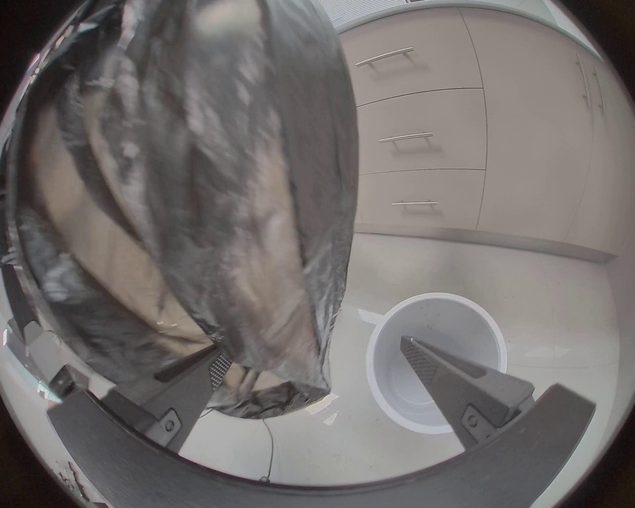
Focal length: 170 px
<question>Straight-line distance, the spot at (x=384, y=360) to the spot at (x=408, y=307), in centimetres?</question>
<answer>~12.0 cm</answer>
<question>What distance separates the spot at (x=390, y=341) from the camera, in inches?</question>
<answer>~11.9 in</answer>
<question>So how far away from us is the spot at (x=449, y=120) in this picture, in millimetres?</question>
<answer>~292 mm</answer>
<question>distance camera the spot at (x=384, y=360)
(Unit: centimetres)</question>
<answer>~29.6 cm</answer>
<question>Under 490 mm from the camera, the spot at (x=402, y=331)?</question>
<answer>yes</answer>
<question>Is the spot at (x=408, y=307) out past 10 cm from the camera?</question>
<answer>yes</answer>
